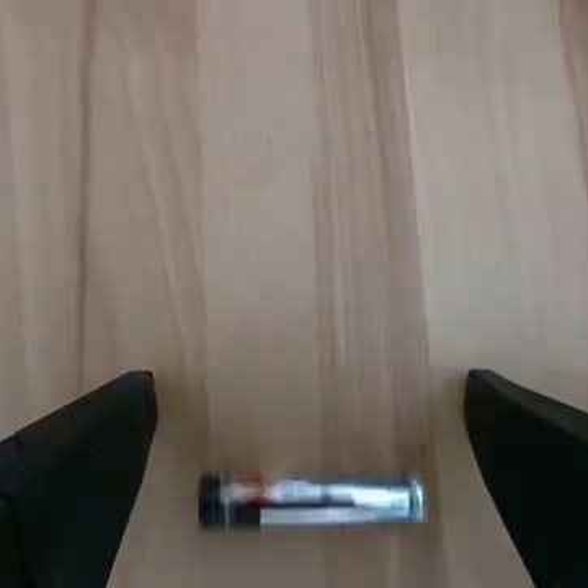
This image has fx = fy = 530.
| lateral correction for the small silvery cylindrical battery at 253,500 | 1.2 cm to the left |
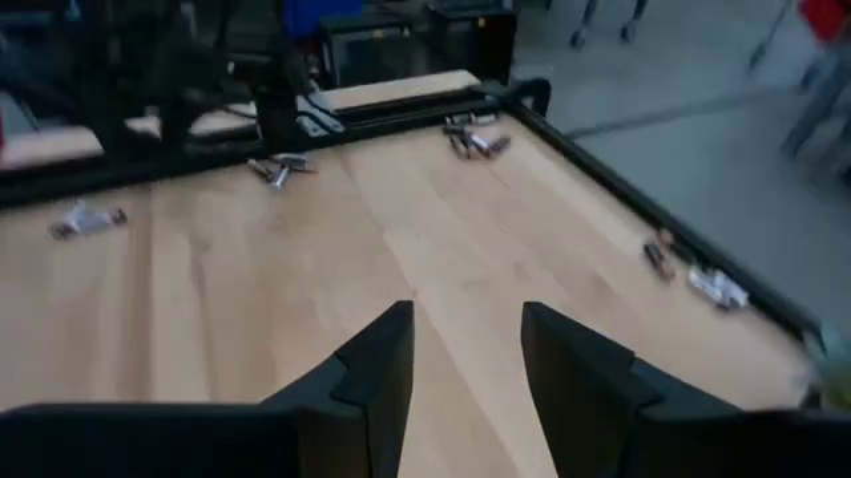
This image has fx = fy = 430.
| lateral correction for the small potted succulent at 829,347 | 26.2 cm to the right |
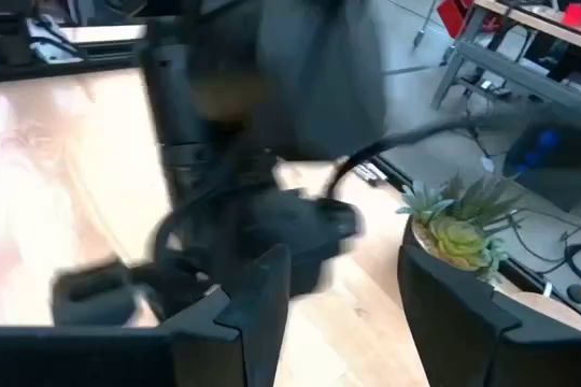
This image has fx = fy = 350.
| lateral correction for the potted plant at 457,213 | 15.0 cm to the right |
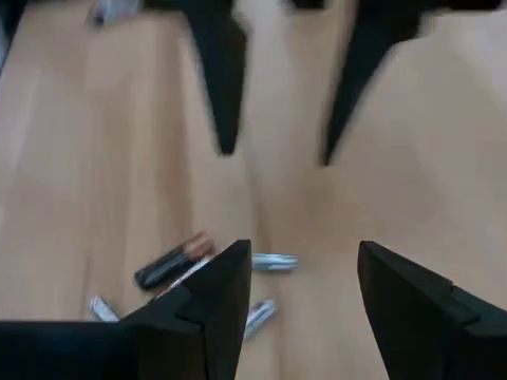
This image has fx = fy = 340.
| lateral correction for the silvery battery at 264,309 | 1.6 cm to the left |
